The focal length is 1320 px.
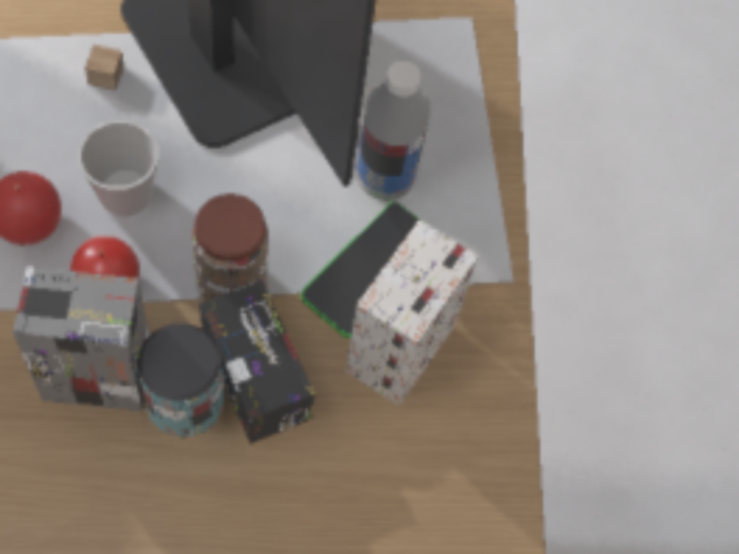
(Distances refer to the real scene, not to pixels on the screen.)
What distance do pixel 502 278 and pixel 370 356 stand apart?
0.637 feet

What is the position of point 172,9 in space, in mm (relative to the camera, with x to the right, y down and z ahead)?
(-216, -292, 1426)

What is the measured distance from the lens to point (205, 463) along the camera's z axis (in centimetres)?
122.7

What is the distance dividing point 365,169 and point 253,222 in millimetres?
178

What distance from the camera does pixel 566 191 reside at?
2162mm

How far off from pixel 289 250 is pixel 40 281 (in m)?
0.30

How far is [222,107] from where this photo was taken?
1378 mm

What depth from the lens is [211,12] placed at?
130.1 cm

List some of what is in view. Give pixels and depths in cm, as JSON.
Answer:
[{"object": "bottle", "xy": [393, 135], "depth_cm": 124.2}, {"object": "box", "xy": [258, 362], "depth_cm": 119.5}, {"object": "cup", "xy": [118, 163], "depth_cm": 133.4}]

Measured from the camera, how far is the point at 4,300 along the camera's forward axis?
1277 mm

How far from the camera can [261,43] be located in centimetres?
128.7

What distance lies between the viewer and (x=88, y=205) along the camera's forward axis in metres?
1.33

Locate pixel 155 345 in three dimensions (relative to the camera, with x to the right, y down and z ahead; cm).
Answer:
(-19.0, 6.1, 115.5)

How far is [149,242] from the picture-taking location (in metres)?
1.32
